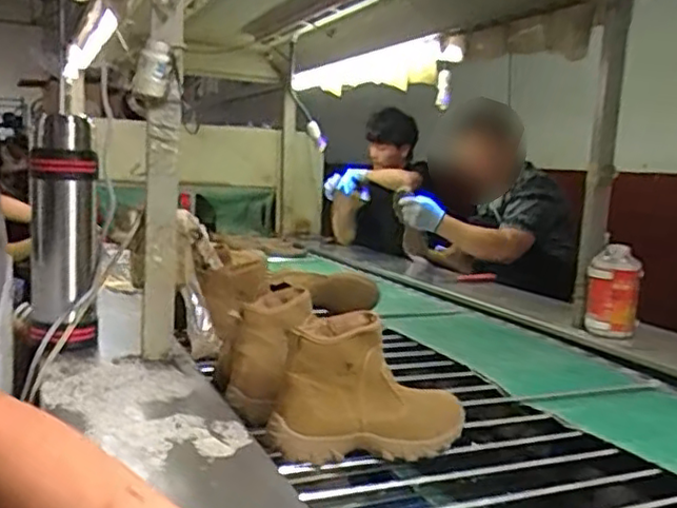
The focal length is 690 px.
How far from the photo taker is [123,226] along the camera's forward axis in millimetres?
1461

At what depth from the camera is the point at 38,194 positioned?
126.3 cm

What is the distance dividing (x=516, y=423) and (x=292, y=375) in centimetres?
43.3

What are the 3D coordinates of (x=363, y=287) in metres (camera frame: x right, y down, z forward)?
(0.068, 0.089, 1.864)

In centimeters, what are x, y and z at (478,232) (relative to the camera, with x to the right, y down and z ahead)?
(50.8, -7.8, 252.0)

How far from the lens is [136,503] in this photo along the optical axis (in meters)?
0.35

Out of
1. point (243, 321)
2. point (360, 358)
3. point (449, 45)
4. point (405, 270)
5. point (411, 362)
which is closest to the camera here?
point (360, 358)

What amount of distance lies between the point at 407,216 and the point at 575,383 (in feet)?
4.69

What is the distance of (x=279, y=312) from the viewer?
1051mm

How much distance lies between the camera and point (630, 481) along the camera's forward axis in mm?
910

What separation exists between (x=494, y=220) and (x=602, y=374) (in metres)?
1.17

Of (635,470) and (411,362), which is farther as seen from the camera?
(411,362)

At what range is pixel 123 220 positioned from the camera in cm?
147.4

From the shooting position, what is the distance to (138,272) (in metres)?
1.21

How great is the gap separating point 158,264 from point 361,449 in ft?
1.72

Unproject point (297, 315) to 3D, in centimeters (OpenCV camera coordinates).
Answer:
(-6.3, 9.4, 105.5)

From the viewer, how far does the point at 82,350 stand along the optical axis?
4.119 feet

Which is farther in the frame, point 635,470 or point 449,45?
point 449,45

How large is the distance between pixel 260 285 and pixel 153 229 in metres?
0.26

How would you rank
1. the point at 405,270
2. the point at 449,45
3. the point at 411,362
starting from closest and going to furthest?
the point at 411,362
the point at 449,45
the point at 405,270

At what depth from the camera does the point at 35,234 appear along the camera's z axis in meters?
1.29

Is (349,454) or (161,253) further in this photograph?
(161,253)

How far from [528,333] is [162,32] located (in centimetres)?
106.1
